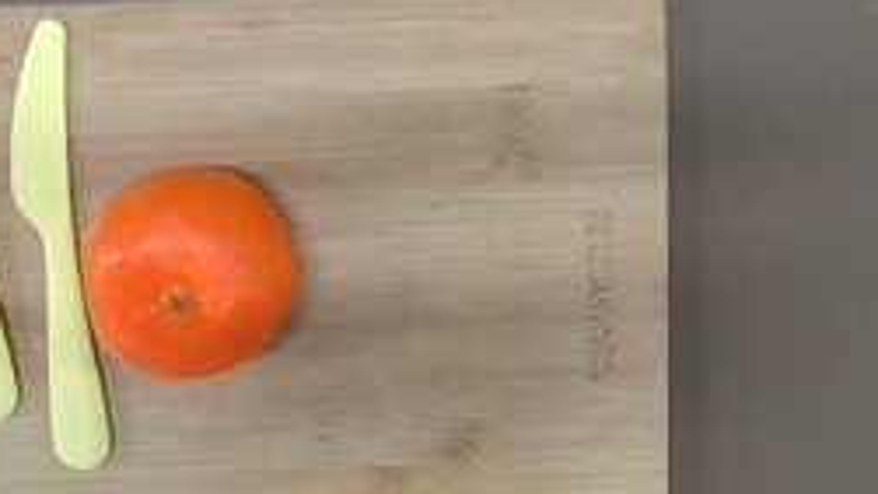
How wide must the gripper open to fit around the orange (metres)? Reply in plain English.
0.074 meters wide.

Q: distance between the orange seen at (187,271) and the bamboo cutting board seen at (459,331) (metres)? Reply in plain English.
Just about 0.118 meters.

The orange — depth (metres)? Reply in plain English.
That's 0.458 meters.

